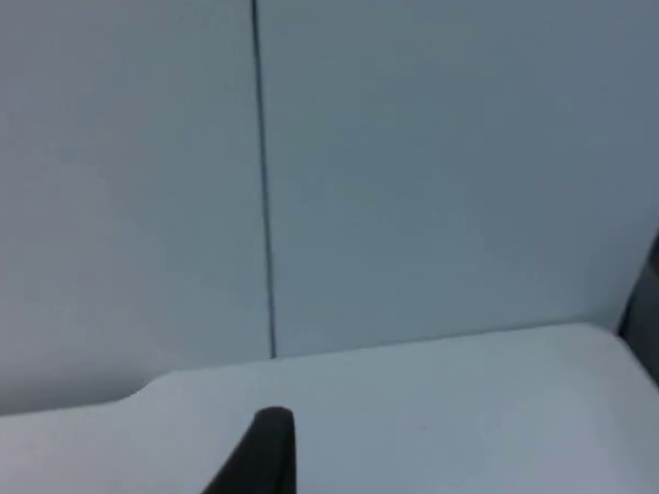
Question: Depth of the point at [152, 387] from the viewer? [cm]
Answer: Approximately 67.0 cm.

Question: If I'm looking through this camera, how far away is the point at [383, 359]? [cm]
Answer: I'd estimate 71.0 cm.

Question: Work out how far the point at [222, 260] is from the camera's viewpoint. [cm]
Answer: I'd say 59.7 cm.

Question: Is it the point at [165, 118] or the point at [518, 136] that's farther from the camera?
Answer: The farther one is the point at [518, 136].

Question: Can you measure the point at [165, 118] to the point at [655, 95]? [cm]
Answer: About 40.0 cm, straight-line.

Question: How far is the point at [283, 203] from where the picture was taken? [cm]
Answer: Depth: 56.9 cm.

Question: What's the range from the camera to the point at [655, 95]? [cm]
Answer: The point at [655, 95] sits about 57.5 cm away.

